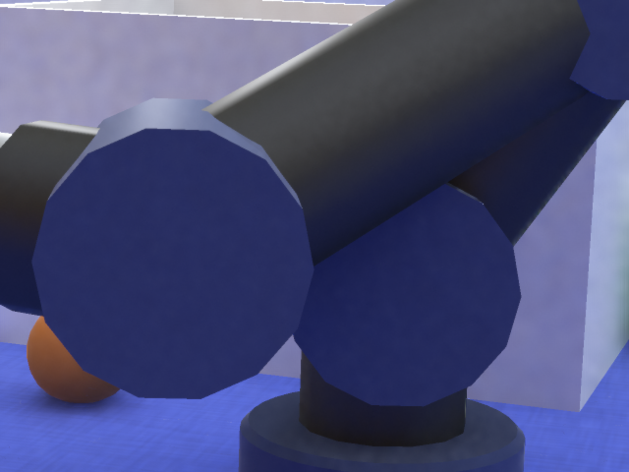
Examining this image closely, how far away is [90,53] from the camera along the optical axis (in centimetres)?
105.8

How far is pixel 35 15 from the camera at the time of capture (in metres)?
1.066

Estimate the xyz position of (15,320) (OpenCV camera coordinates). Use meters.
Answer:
(-0.197, 0.055, 1.105)

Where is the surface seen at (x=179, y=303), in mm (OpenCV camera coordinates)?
(-52, 26, 650)

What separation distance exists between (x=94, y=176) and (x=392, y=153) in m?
0.134

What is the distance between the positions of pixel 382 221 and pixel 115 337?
0.455ft

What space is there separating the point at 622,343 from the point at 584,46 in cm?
44.1

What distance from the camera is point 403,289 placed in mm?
764

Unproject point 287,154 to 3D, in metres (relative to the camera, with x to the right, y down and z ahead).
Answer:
(-0.011, -0.033, 0.685)

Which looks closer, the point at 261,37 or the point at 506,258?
the point at 506,258

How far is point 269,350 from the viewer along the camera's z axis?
25.82 inches

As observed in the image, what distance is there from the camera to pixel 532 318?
0.993 metres

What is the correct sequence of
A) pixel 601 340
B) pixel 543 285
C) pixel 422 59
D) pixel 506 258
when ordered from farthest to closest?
pixel 601 340
pixel 543 285
pixel 506 258
pixel 422 59

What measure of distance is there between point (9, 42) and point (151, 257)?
0.468 meters

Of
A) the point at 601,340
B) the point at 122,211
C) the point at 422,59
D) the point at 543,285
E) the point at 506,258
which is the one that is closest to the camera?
the point at 122,211

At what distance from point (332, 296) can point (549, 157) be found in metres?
0.121

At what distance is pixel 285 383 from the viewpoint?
103.3 centimetres

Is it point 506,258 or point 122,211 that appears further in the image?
point 506,258

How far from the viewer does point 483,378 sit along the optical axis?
3.309ft

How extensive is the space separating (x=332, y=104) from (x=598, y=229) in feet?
1.130

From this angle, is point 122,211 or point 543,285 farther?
point 543,285

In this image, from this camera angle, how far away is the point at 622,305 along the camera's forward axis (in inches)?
44.64

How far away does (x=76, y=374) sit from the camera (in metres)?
0.947
